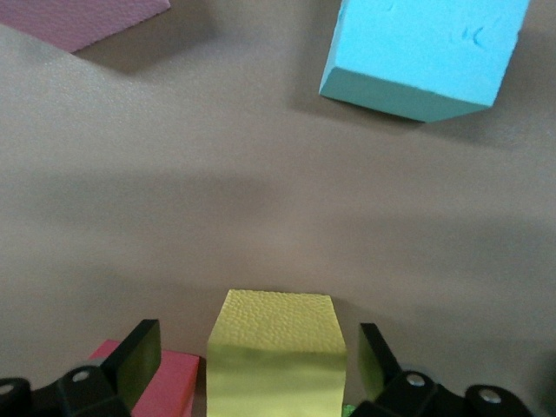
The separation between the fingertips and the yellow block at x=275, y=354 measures 30 mm.
